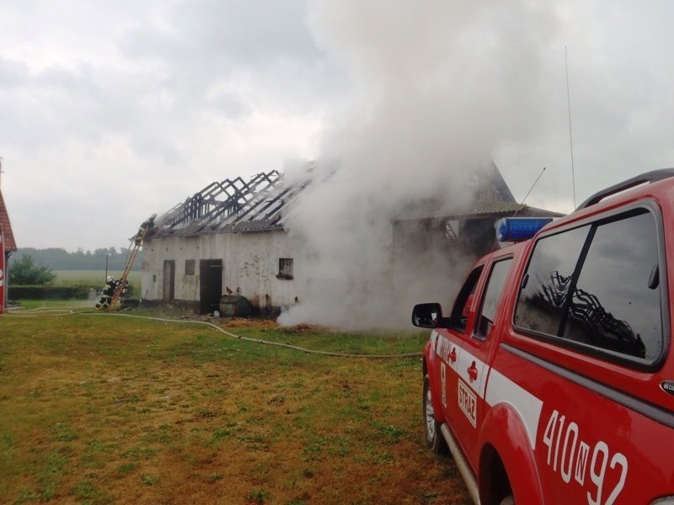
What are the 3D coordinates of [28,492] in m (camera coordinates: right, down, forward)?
(-2.48, 1.94, 3.75)

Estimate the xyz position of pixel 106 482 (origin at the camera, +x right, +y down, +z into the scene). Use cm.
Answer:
(-195, 195, 394)

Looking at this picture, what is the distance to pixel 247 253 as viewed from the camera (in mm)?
18109

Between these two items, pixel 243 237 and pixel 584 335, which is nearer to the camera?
pixel 584 335

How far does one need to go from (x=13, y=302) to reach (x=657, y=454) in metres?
30.4

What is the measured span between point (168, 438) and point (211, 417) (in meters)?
0.78

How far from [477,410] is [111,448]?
3.92m

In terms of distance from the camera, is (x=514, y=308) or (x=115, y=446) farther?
(x=115, y=446)

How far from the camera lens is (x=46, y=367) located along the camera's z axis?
8664 millimetres

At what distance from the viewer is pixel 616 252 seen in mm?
1474

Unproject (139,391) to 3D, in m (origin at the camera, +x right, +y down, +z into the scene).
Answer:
(-2.93, 2.07, 6.90)

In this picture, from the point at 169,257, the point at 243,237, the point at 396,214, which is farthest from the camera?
the point at 169,257

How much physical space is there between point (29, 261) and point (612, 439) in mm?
36265

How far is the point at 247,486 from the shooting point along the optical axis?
3.83 metres

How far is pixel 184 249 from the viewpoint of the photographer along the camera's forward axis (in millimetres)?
21297

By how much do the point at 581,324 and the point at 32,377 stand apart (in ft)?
29.0

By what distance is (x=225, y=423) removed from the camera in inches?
214

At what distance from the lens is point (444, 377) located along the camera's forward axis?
11.5 ft

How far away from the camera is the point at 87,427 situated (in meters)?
5.31

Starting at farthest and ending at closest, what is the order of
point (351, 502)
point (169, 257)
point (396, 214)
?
point (169, 257) > point (396, 214) > point (351, 502)

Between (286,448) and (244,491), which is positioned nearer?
(244,491)

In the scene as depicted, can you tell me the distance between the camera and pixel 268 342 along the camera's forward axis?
11.4 meters

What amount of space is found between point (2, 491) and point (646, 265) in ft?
15.6
